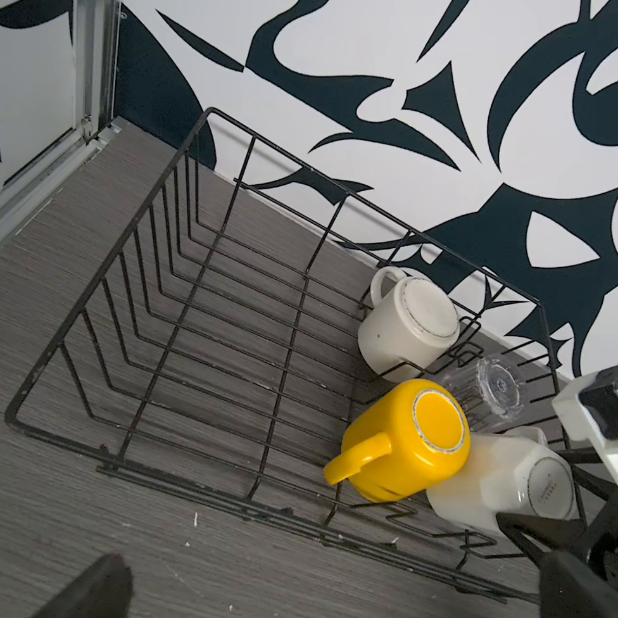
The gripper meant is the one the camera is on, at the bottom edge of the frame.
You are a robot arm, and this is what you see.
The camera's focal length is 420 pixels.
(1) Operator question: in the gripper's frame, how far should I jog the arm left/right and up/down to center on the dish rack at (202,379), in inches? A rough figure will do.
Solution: 5 inches to the left; 5 inches down
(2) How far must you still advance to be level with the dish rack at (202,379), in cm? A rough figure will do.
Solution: 28 centimeters
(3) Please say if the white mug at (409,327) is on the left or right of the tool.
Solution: Right
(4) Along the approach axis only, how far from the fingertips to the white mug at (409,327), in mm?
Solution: 315 millimeters
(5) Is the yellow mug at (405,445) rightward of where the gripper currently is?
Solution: Yes
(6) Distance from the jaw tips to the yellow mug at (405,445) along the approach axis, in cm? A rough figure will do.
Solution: 19 centimeters
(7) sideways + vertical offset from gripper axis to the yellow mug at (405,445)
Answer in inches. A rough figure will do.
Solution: 2 inches to the right; 5 inches down
